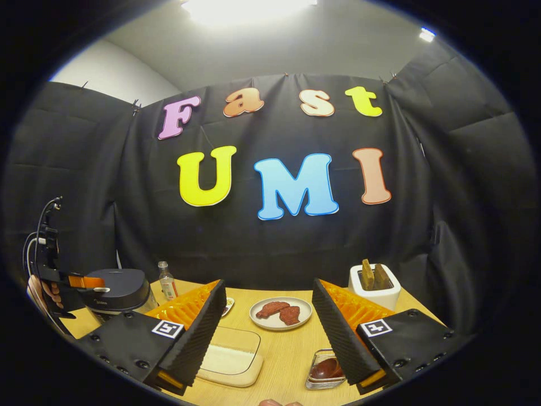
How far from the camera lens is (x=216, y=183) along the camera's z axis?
822mm

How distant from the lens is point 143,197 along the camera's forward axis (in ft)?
2.742

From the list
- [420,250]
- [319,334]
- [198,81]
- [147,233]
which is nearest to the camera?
[319,334]

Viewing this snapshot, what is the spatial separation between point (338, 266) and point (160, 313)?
2.682 ft

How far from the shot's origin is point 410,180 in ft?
2.370

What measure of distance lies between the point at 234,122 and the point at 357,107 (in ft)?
2.355

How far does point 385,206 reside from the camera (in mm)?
755

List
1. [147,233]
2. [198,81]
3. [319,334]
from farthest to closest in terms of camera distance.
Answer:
[198,81] > [147,233] > [319,334]

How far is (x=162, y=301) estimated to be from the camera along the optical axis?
1.846ft

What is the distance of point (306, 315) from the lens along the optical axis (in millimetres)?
465

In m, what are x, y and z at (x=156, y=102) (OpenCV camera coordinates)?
(-0.803, -0.809, 0.899)

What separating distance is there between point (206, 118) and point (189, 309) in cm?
102.7

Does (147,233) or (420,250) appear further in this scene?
(147,233)

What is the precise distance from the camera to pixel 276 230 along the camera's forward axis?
792 mm

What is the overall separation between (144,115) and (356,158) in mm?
1371

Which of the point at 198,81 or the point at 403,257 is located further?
the point at 198,81

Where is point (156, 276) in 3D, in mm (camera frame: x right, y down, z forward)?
(-649, 472, 804)

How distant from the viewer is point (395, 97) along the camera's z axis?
0.785m

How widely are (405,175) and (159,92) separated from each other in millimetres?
2435

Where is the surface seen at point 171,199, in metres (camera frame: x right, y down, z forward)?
(-0.511, -0.024, 0.837)

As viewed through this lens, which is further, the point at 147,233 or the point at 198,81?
the point at 198,81

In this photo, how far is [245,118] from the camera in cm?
84.3

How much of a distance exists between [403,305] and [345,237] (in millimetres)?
446
